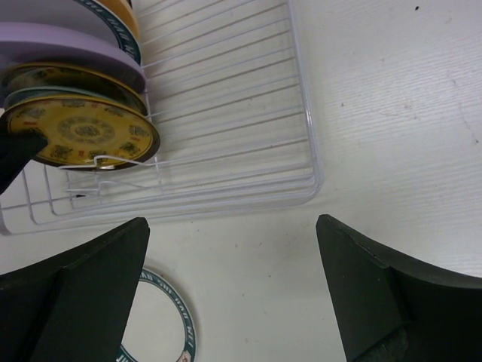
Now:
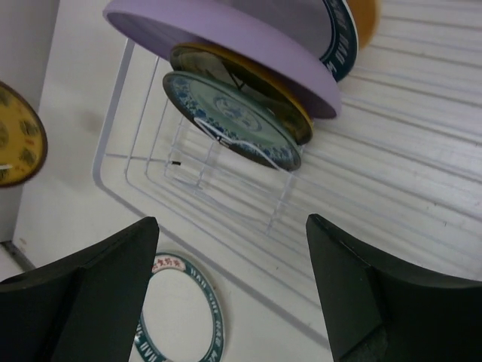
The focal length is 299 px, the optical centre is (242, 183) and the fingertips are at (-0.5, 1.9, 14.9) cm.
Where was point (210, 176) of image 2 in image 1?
[109, 190]
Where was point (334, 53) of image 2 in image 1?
[120, 37]
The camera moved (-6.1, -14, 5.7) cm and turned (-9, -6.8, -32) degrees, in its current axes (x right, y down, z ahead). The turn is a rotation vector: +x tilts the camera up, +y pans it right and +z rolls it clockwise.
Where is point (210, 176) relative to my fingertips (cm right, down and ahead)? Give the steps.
Match in image 1: (109, 190)
Lens distortion: small
Without the rotation = (109, 190) rotated by (9, 6.8, 32) degrees = (174, 85)
Shift in y = 85 − 176 = -91 px
Pixels from centre = 85 − 183 = -98 px
Depth = (focal length × move down − pixels from centre × move ahead) / shift = (299 × (-14) − (-98) × 5.7) / (-91) = (-4186 − (-558.6)) / (-91) = -3627.4 / (-91) = 39.9 cm
Right of the camera = (x − centre x) × depth / focal length = (210 − 242) × 39.9 / 299 = -4.3 cm
Down from the camera = (y − centre y) × depth / focal length = (176 − 183) × 39.9 / 299 = -0.9 cm
Offset = (right, down, depth) − fingertips = (-4.3, -0.9, 39.9) − (-0.5, 1.9, 14.9) = (-3.8, -2.8, 25.0) cm
Between the fingers? no
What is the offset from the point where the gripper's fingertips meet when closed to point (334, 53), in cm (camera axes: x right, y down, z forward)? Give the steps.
Match in image 1: (120, 37)
Lens distortion: small
Without the rotation = (120, 37) rotated by (9, 6.8, 32) degrees = (263, -58)
Shift in y = -58 − 53 = -111 px
Pixels from centre = -58 − 183 = -241 px
Depth = (focal length × move down − pixels from centre × move ahead) / shift = (299 × (-14) − (-241) × 5.7) / (-111) = (-4186 − (-1373.7)) / (-111) = -2812.3 / (-111) = 25.3 cm
Right of the camera = (x − centre x) × depth / focal length = (334 − 242) × 25.3 / 299 = 7.8 cm
Down from the camera = (y − centre y) × depth / focal length = (53 − 183) × 25.3 / 299 = -11.0 cm
Offset = (right, down, depth) − fingertips = (7.8, -11.0, 25.3) − (-0.5, 1.9, 14.9) = (8.3, -12.9, 10.4) cm
Between the fingers? no
